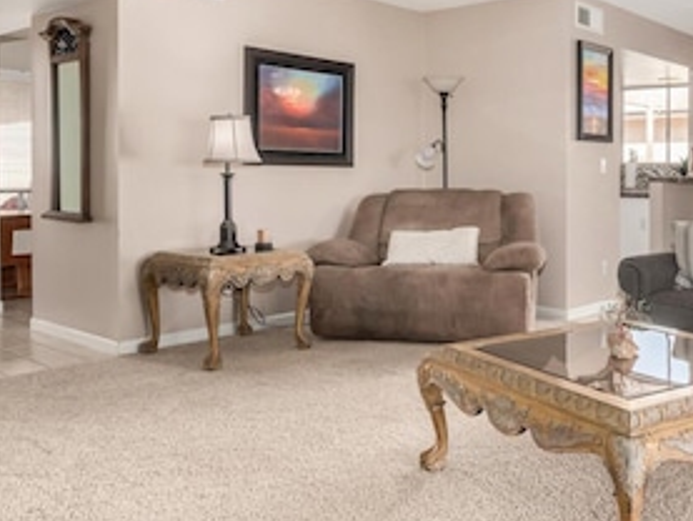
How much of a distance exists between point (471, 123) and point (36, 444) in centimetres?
375

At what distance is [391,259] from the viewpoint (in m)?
5.13

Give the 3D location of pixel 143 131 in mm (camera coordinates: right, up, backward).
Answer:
(-1142, 760, -4810)

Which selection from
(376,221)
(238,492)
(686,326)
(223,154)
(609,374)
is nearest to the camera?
(609,374)

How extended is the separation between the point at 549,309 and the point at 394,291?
136 cm

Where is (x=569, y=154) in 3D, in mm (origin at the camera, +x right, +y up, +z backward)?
(1547, 736, -5325)

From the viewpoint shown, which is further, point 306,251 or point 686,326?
point 306,251

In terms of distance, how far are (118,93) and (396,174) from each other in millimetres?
2181

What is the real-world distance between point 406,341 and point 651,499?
2.51 m

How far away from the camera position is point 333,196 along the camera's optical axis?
18.8 ft

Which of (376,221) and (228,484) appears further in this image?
(376,221)

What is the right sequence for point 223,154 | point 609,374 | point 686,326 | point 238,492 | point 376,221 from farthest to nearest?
point 376,221, point 223,154, point 686,326, point 238,492, point 609,374

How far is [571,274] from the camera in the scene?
545 cm

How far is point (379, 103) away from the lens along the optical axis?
5.92 m

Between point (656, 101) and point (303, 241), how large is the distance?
493 cm

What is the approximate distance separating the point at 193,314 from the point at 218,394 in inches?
52.7

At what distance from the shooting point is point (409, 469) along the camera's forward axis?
281 centimetres

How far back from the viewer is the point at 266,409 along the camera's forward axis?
3.62 metres

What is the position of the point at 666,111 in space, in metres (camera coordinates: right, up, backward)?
(3.55, 1.64, -8.31)

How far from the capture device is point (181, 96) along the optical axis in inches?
194

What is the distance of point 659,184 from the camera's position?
6720 mm

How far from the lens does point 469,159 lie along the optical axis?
5.96m
